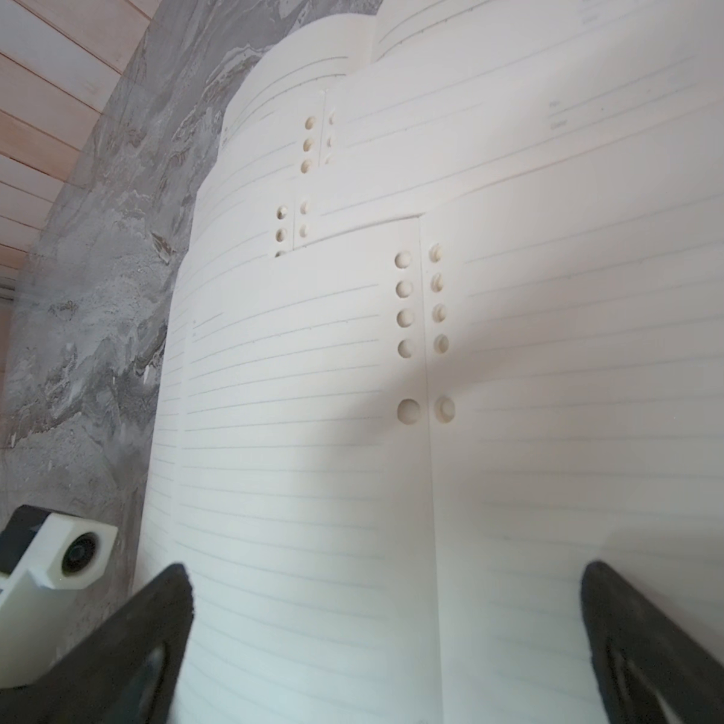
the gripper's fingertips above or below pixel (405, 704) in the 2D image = above
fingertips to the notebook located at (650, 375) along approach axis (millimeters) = 22
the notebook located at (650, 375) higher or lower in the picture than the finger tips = higher
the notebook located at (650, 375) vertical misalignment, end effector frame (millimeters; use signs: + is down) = -42
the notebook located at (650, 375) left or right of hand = right
